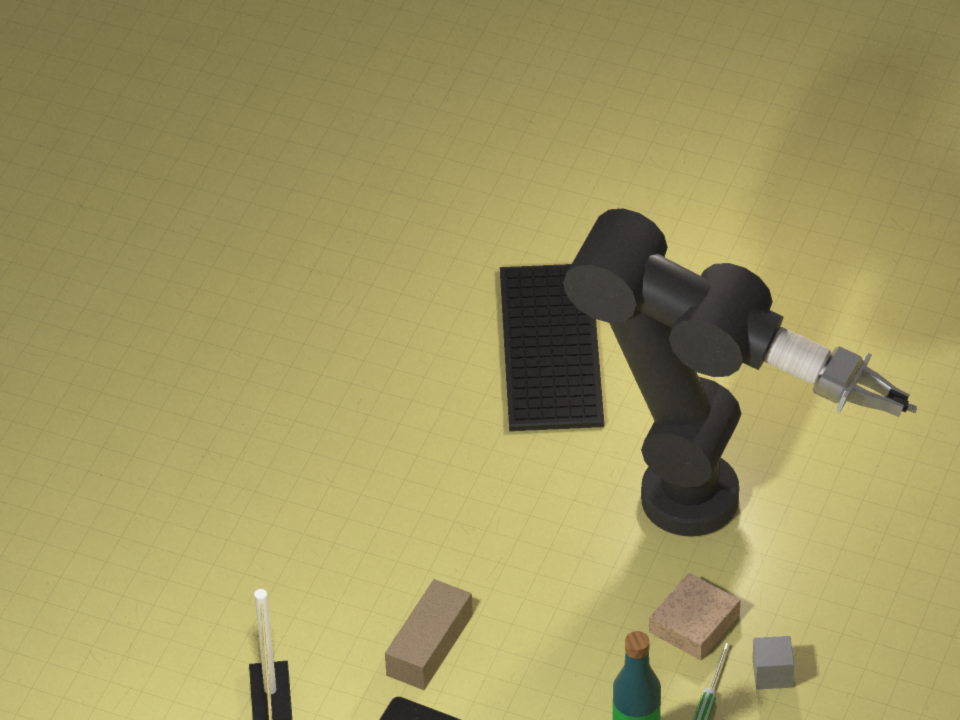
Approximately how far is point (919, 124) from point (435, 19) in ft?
2.458

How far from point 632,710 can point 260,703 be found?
0.500m

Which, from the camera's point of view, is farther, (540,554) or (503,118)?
(503,118)

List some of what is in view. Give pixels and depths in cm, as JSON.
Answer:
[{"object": "keyboard", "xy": [548, 353], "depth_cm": 559.5}]

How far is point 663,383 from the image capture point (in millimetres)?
5227

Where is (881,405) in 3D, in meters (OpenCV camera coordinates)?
(0.506, 0.057, 5.103)

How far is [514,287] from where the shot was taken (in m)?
5.683

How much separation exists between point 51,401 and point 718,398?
0.944 meters

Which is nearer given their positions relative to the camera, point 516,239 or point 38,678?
point 38,678

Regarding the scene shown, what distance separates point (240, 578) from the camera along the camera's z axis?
17.583 feet

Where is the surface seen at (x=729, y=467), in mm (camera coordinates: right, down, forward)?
(334, 144, 5423)

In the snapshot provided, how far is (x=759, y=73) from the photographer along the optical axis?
235.70 inches

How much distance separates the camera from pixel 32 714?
205.30 inches

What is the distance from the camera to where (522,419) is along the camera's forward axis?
551.7 centimetres

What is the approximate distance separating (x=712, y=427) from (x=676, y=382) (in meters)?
0.093

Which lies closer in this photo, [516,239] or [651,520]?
[651,520]

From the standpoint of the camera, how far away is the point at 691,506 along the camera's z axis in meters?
5.379

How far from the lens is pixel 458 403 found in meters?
5.560
